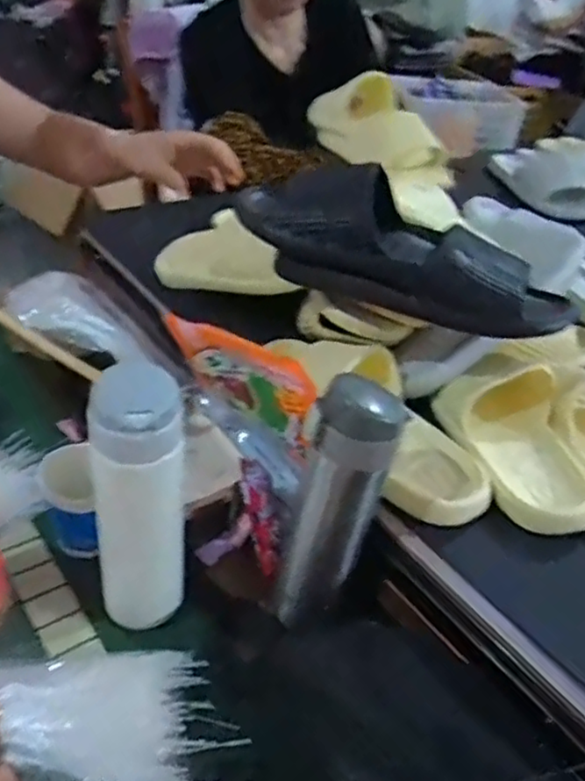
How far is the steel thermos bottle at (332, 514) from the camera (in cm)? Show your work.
Endpoints: (372, 381), (286, 626)
Actual size ≈ 20.3 cm
Size in the image = √((372 - 286)² + (626 - 381)²) = 260 px
Focal length ≈ 680 px
Distance = focal length · actual size / size in the image = 680 · 20.3 / 260 = 53.1 cm
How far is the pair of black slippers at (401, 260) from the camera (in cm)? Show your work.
Endpoints: (233, 207), (571, 304)
Actual size ≈ 31.3 cm
Size in the image = √((571 - 233)² + (304 - 207)²) = 352 px
Distance = focal length · actual size / size in the image = 680 · 31.3 / 352 = 60.5 cm
